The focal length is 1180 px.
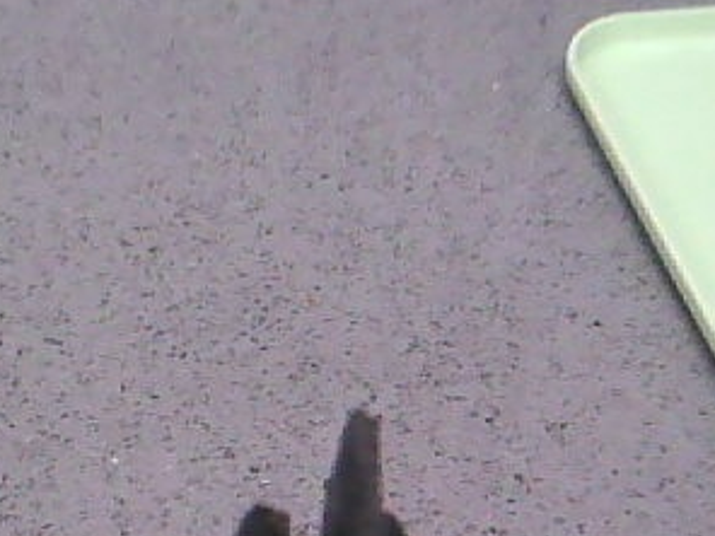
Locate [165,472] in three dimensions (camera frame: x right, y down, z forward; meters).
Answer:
(-0.056, 0.059, 0.341)

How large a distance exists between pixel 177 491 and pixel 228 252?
0.329ft

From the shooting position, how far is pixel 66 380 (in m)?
0.363

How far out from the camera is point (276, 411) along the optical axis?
0.360 meters

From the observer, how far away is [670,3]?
541 millimetres

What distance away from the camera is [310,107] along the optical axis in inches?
18.54

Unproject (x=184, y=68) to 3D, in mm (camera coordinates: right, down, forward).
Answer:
(-70, -81, 484)

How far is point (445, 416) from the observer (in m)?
0.363

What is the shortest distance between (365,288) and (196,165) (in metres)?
0.087

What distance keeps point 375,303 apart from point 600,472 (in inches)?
3.69

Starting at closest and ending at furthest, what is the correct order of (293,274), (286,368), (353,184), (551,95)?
(286,368) → (293,274) → (353,184) → (551,95)

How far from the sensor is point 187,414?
0.357m

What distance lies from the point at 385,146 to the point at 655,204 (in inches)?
4.05

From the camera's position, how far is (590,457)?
355mm

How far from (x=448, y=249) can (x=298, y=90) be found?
0.105m

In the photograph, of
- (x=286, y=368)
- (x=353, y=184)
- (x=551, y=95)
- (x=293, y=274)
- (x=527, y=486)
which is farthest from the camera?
(x=551, y=95)

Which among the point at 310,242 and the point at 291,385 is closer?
the point at 291,385

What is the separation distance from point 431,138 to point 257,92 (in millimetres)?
73

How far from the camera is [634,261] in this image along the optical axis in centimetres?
41.9

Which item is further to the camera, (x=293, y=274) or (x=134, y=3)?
(x=134, y=3)

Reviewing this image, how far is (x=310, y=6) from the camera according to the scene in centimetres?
52.3

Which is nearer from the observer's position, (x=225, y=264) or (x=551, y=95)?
(x=225, y=264)

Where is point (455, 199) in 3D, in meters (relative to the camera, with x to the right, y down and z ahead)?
(0.036, -0.025, 0.437)
